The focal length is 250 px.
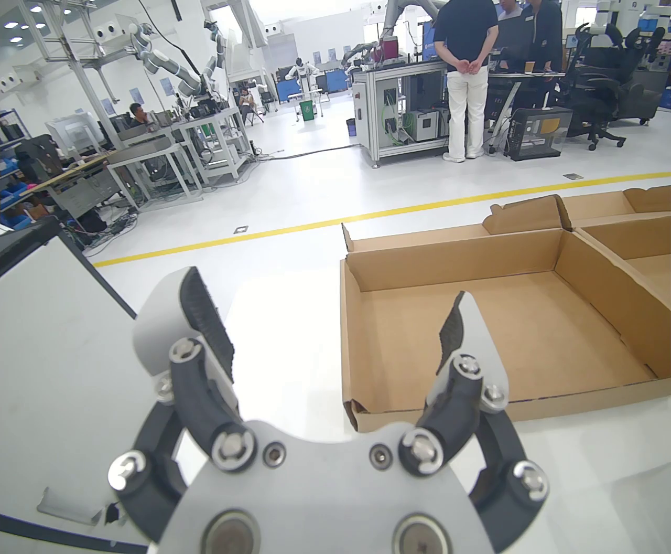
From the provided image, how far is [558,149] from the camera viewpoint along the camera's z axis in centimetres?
260.0

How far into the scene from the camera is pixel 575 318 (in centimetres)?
29.1

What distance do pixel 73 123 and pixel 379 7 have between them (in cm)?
480.2

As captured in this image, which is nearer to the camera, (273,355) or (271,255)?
(273,355)

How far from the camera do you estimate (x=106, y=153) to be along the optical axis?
3155mm

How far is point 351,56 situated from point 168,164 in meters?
3.085

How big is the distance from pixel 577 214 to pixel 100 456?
1019 millimetres

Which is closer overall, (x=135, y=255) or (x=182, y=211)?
(x=135, y=255)

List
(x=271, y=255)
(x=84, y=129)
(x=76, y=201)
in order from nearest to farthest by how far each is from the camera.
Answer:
(x=271, y=255)
(x=76, y=201)
(x=84, y=129)

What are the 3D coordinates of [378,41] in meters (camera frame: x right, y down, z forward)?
(0.569, -2.639, 2.626)

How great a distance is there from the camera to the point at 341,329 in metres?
0.267

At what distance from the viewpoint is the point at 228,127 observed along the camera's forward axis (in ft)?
12.100

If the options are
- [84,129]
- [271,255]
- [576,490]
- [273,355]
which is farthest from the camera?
[84,129]

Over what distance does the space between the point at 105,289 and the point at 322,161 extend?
11.402 feet

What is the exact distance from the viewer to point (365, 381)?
257 mm

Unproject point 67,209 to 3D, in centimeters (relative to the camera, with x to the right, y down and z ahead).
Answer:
(-290.8, -79.3, 260.8)

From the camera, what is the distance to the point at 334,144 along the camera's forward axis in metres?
3.965

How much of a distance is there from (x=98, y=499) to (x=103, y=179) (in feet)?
13.614

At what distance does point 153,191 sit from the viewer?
12.369ft

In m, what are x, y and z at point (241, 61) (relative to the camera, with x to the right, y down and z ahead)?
(-1.649, -4.197, 4.584)

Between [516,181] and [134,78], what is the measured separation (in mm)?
5719

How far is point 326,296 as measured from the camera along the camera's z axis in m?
0.416

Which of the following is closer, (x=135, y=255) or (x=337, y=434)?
(x=337, y=434)
